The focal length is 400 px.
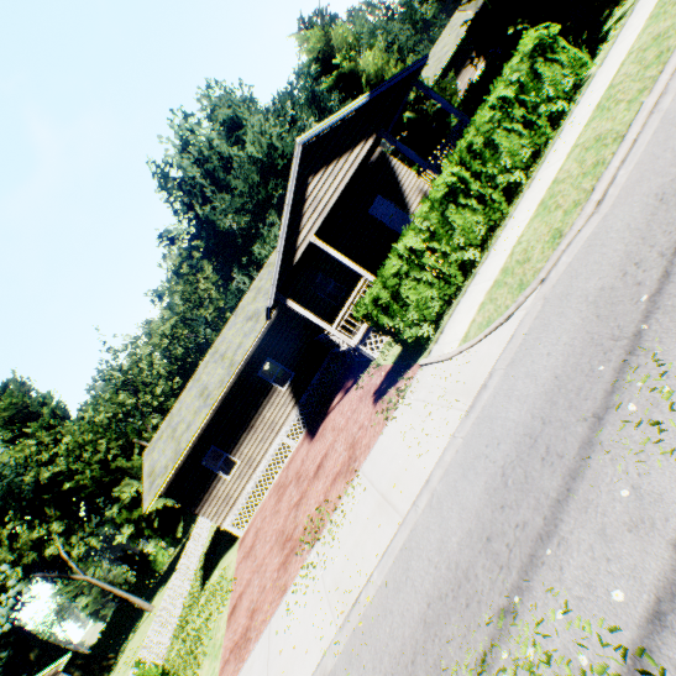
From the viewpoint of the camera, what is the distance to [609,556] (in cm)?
342

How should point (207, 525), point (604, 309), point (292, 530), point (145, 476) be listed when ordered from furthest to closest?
point (207, 525) → point (145, 476) → point (292, 530) → point (604, 309)

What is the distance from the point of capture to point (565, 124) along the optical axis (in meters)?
11.2

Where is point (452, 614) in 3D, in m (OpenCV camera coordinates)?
(1.32, 3.21, 4.48)

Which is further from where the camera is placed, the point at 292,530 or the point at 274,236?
the point at 274,236

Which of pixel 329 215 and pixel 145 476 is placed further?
pixel 145 476

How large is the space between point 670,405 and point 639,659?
212cm

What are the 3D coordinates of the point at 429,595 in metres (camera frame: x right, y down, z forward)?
(1.17, 3.33, 5.00)

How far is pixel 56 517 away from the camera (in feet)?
124

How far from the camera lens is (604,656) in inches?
118

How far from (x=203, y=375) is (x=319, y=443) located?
952 centimetres

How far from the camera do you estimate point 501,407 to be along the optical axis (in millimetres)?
6107

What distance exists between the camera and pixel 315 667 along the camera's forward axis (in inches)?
245

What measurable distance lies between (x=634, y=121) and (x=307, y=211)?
9817 mm

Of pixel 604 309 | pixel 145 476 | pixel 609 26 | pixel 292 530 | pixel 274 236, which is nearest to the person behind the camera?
pixel 604 309

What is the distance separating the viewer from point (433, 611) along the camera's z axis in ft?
15.7

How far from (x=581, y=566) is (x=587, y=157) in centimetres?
813

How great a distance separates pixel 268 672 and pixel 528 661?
634cm

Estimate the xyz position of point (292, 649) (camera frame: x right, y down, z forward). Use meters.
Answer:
(-0.89, 5.97, 7.20)

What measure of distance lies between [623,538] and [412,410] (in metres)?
5.61

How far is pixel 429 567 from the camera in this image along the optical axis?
17.4 feet

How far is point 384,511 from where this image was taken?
7298 mm

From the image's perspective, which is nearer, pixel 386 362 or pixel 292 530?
pixel 292 530
